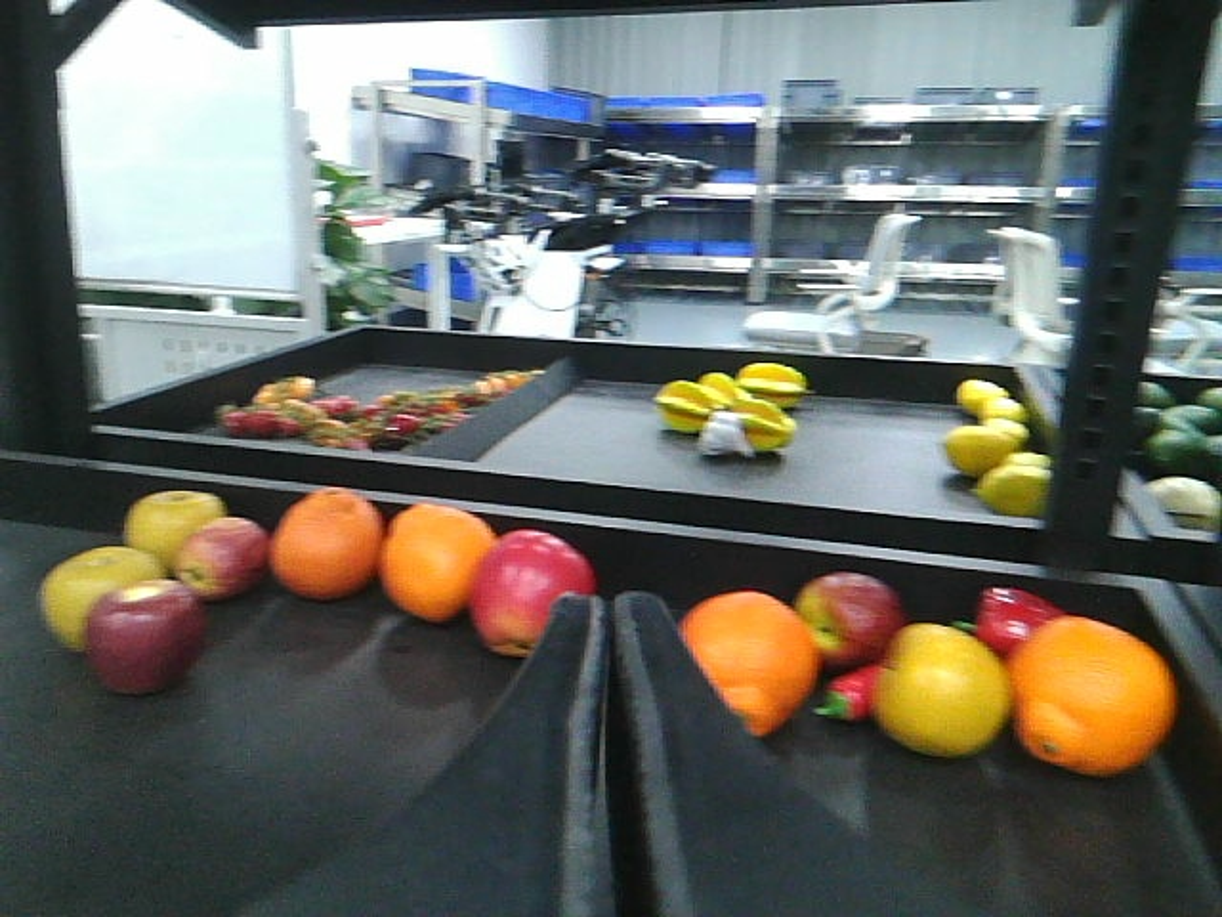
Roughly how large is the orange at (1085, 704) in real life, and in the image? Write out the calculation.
Actual size: about 9.3 cm
Edges: (1062, 767), (1114, 627)
Size in pixels = sqrt((1114 - 1062)^2 + (767 - 627)^2) = 149 px
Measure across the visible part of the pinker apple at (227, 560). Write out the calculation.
Actual size: about 6.7 cm
Edges: (196, 529), (253, 585)
Size in pixels = sqrt((253 - 196)^2 + (585 - 529)^2) = 80 px
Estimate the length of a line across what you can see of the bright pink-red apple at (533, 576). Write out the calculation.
Actual size: about 9.2 cm
Edges: (476, 629), (568, 545)
Size in pixels = sqrt((568 - 476)^2 + (629 - 545)^2) = 125 px
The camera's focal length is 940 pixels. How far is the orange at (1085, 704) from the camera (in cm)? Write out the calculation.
Depth = focal length * actual size / size in pixels = 940 * 9.3 / 149 = 58.7 cm
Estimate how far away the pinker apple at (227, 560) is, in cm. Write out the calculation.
Depth = focal length * actual size / size in pixels = 940 * 6.7 / 80 = 78.7 cm
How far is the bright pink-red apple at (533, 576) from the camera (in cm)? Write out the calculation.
Depth = focal length * actual size / size in pixels = 940 * 9.2 / 125 = 69.2 cm
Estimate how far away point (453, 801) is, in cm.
7.3
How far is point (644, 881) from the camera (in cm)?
7.6
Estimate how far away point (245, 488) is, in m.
0.90
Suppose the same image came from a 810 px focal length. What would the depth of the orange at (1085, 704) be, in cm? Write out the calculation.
Depth = focal length * actual size / size in pixels = 810 * 9.3 / 149 = 50.6 cm
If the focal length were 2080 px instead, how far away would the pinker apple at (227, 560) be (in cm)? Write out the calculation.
Depth = focal length * actual size / size in pixels = 2080 * 6.7 / 80 = 174.2 cm
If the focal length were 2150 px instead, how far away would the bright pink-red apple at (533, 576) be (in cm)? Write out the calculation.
Depth = focal length * actual size / size in pixels = 2150 * 9.2 / 125 = 158.2 cm
